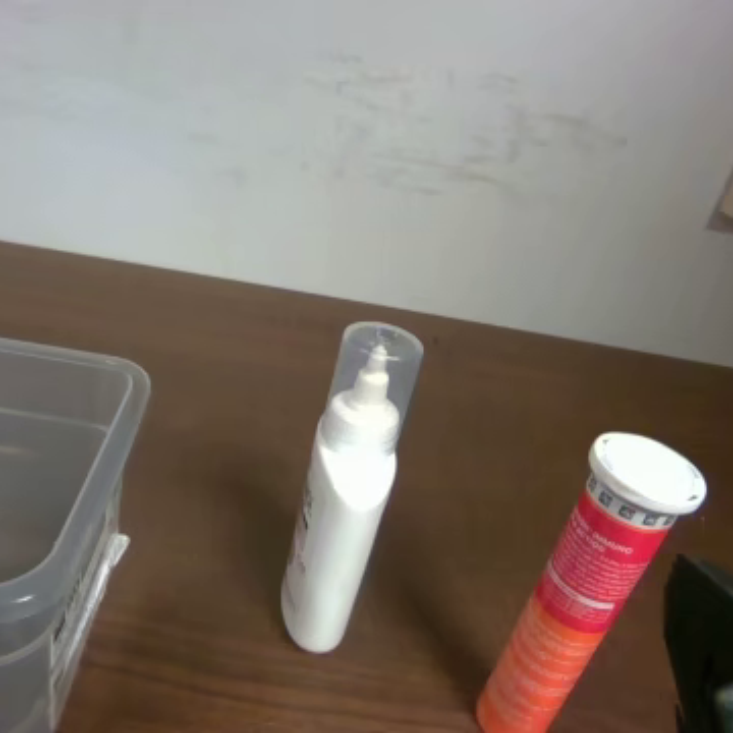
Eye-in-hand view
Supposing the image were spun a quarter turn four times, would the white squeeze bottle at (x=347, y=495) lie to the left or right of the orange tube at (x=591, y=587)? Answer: left
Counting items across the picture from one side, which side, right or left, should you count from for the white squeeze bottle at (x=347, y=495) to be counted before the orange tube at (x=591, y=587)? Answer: left
